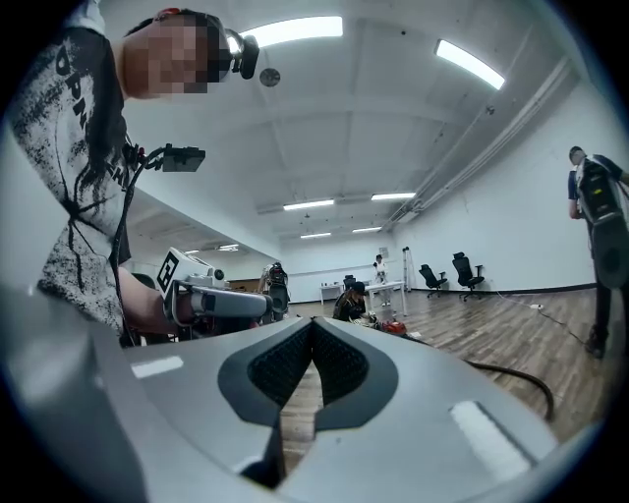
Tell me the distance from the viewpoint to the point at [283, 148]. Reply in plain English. Roughly 2.75 m.
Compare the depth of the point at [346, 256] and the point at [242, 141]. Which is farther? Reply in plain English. That would be the point at [346, 256].
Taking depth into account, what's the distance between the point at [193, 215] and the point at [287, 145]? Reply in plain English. It's about 2.22 m.
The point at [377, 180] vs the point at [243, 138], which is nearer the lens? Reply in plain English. It looks like the point at [243, 138] is nearer.
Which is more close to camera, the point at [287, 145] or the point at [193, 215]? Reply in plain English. The point at [193, 215], I think.
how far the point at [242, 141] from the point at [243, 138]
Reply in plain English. They're about 0.10 m apart.
